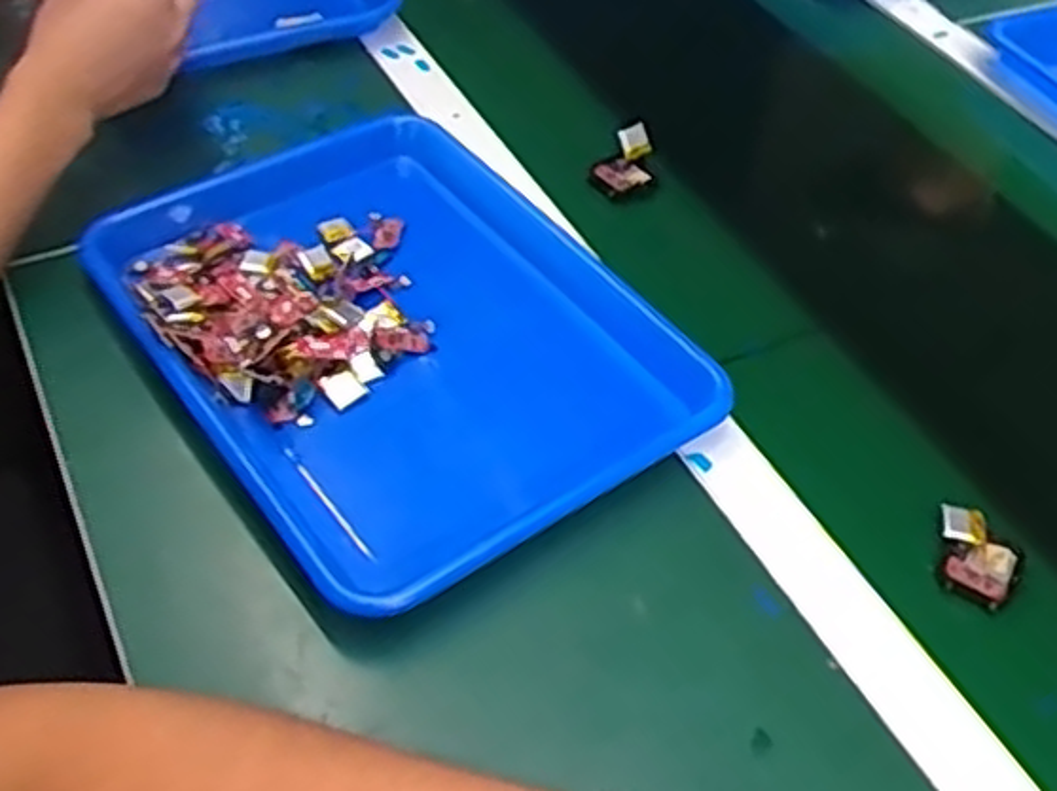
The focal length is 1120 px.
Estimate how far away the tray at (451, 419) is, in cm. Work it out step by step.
Edge pixels: (276, 155), (550, 527)
Actual span ≈ 26.3 cm
Span in the image = √((550 − 276)² + (527 − 155)²) = 462 px
Distance = focal length × actual span / span in the image = 1120 × 26.3 / 462 = 63.8 cm
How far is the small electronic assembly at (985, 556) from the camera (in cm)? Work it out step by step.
Edge pixels: (980, 510), (980, 604)
Actual span ≈ 4.8 cm
Span in the image = 604 − 510 = 94 px
Distance = focal length × actual span / span in the image = 1120 × 4.8 / 94 = 57.2 cm
